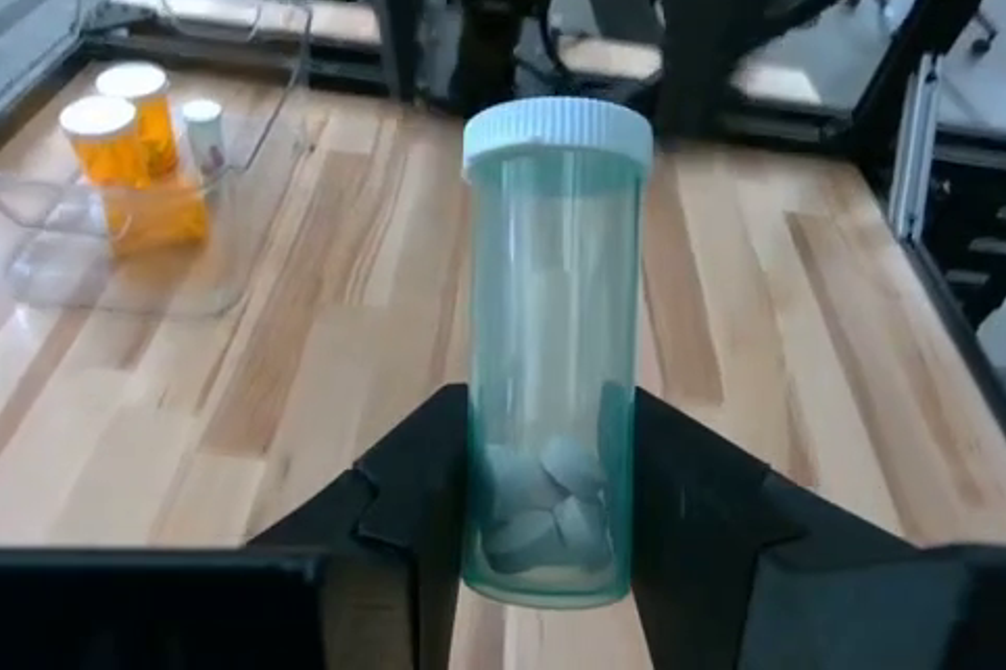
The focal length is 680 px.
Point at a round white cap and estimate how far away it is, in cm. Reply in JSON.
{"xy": [552, 124], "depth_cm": 8.8}
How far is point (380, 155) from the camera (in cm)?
57.0
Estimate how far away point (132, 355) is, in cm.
40.2
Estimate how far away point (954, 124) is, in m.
0.678
